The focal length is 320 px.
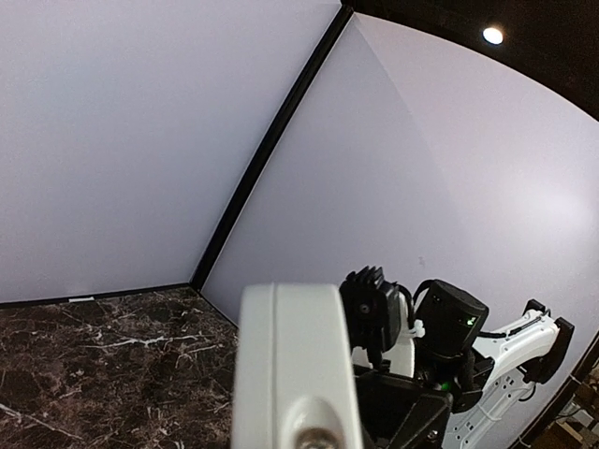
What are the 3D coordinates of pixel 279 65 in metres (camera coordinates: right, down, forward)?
(-0.031, -0.410, 0.755)

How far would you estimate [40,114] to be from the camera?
1.172 feet

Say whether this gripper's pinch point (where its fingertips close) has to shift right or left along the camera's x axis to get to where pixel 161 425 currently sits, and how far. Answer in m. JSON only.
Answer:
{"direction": "left", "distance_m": 0.206}

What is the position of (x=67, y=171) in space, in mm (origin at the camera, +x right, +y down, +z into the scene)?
(-378, -92, 447)

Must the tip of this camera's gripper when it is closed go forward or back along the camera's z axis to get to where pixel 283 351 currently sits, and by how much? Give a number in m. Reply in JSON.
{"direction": "back", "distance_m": 0.027}

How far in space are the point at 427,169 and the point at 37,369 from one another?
86.7 centimetres

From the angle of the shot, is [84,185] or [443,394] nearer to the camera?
[443,394]

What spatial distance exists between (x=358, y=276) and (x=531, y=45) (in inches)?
112.71

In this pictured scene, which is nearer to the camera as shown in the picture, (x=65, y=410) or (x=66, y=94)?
(x=65, y=410)

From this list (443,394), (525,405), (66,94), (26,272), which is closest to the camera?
(443,394)

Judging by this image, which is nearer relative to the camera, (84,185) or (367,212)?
(84,185)

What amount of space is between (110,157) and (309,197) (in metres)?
0.496

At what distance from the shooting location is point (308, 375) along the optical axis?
61mm

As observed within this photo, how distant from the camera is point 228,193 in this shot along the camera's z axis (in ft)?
2.873

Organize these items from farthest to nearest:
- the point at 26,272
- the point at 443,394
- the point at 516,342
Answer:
1. the point at 26,272
2. the point at 516,342
3. the point at 443,394

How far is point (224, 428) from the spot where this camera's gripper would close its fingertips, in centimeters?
49.1

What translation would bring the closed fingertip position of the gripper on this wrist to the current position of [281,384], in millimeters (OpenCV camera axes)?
(-5, -22, -33)

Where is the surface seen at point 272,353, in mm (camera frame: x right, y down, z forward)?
(-4, 27, 65)

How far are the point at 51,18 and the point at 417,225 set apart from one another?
806 mm

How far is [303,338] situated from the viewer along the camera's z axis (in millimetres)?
67

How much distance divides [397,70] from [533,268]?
0.594 m

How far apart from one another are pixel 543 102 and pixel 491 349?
639mm

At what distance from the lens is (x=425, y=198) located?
70.6 centimetres

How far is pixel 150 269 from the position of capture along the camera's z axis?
75.2 centimetres

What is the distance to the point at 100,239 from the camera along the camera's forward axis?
0.578m

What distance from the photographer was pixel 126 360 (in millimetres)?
493

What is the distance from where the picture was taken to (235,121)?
739mm
